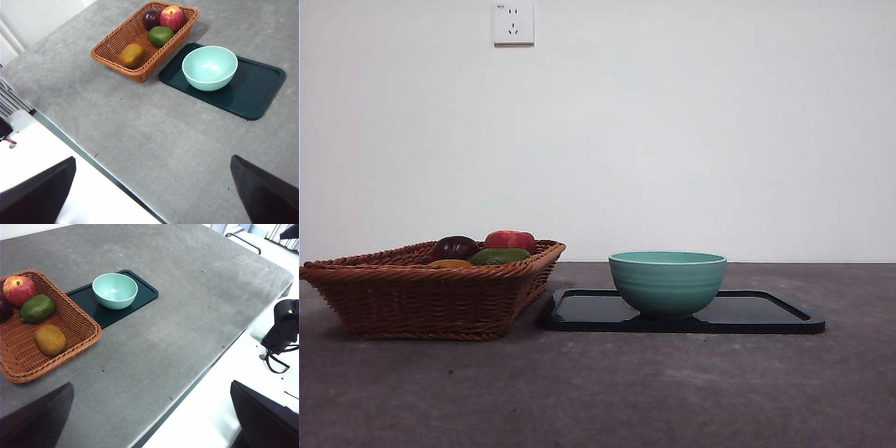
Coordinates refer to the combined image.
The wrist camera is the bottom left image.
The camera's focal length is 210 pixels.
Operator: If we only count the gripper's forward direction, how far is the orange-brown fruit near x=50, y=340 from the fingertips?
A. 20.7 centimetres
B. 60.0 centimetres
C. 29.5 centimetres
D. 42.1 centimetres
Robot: C
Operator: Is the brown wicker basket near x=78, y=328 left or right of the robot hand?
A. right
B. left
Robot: B
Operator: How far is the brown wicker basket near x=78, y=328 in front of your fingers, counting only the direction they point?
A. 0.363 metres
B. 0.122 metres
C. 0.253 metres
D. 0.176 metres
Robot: A
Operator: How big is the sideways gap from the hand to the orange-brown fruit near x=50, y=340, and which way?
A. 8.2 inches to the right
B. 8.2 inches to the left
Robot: B
